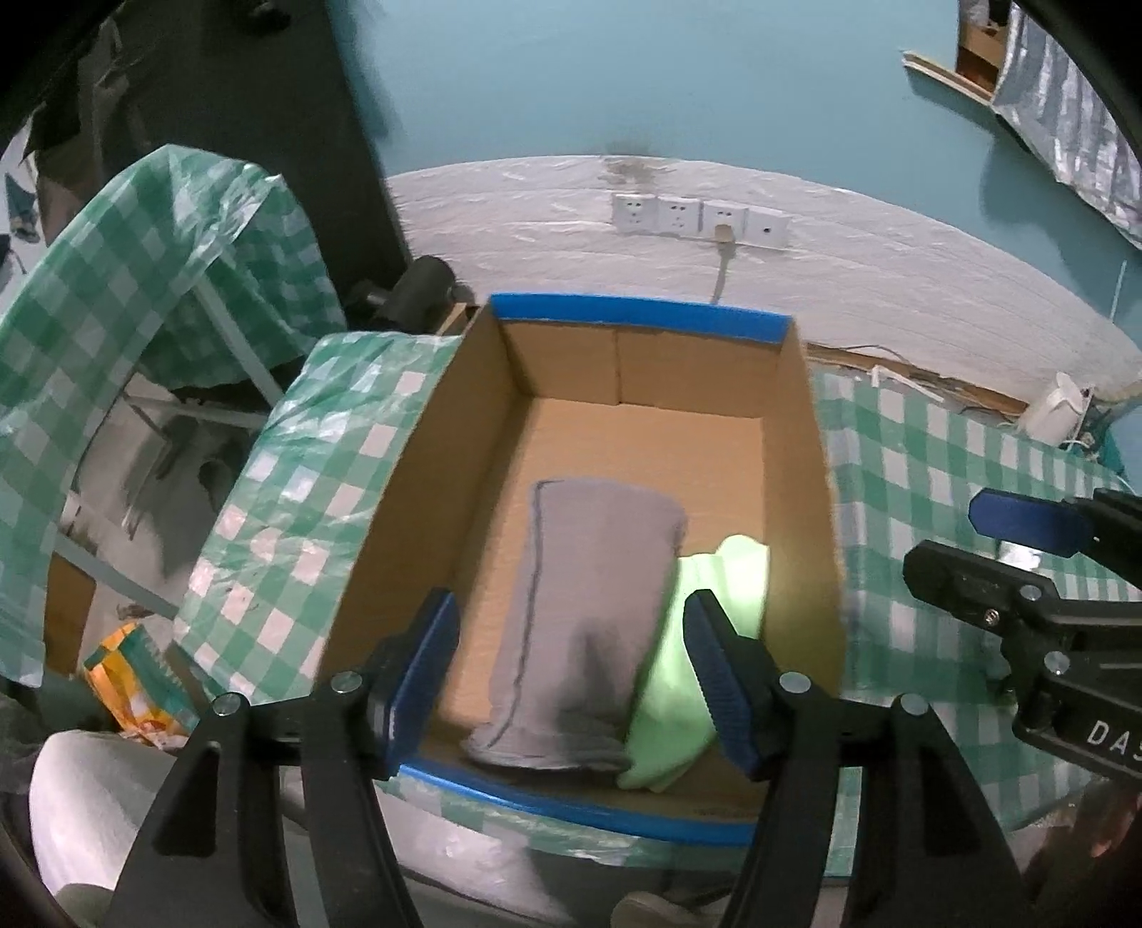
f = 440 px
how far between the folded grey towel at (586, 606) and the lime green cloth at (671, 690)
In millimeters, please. The folded grey towel and the lime green cloth sit about 73mm from each other.
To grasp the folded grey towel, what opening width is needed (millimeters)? Edge to edge, the folded grey towel spans 89mm.
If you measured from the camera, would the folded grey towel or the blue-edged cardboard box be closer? Depth-wise, of the folded grey towel and the blue-edged cardboard box, the nearer is the folded grey towel.
